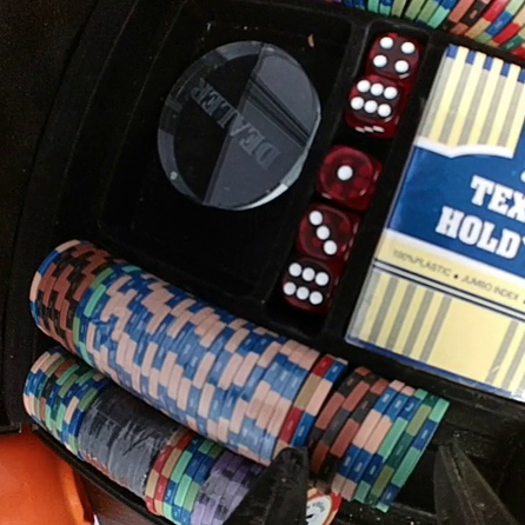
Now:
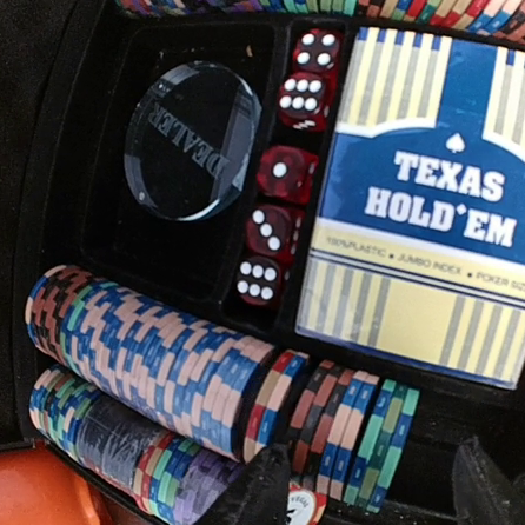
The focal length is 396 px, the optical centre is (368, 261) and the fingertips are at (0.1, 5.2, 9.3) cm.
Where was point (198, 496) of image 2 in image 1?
[222, 502]
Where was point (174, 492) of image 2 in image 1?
[194, 497]
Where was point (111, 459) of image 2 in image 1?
[121, 457]
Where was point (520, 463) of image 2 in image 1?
out of view
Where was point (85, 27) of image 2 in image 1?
out of view
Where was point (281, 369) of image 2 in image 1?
[322, 373]
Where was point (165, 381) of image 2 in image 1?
[203, 384]
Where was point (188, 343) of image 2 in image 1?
[230, 344]
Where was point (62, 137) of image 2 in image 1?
[94, 100]
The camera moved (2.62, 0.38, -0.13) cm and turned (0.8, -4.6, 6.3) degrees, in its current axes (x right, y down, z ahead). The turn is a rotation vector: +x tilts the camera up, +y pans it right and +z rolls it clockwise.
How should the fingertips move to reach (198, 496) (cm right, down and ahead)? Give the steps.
Same point in image 1: (222, 502)
Lens distortion: too large to triangulate
Estimated depth ≈ 10.4 cm
Right of the camera ≈ -5.5 cm
Down from the camera ≈ 7.5 cm
Offset = (right, down, depth) - fingertips = (-5.5, 7.5, 10.4) - (0.1, 5.2, 9.3) = (-5.6, 2.3, 1.1) cm
Between the fingers? no
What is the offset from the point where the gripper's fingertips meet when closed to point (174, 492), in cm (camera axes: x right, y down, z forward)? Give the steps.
Same point in image 1: (194, 497)
Lens distortion: too large to triangulate
Estimated depth ≈ 10.4 cm
Right of the camera ≈ -6.3 cm
Down from the camera ≈ 7.6 cm
Offset = (right, down, depth) - fingertips = (-6.3, 7.6, 10.4) - (0.1, 5.2, 9.3) = (-6.4, 2.4, 1.1) cm
Between the fingers? no
